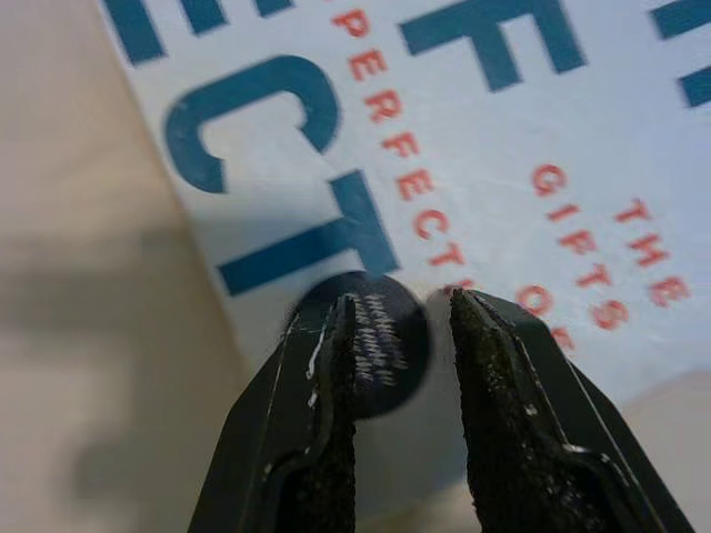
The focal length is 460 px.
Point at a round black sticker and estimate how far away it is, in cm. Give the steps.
Position in the image: (391, 344)
Opposite edges: (338, 275), (410, 397)
Apparent size = √((410 − 338)² + (397 − 275)²) = 142 px
Actual size ≈ 3.3 cm
Depth = focal length × actual size / apparent size = 460 × 3.3 / 142 = 10.7 cm
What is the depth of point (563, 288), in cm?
10.8
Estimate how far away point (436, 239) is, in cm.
10.8
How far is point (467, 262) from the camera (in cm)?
10.8
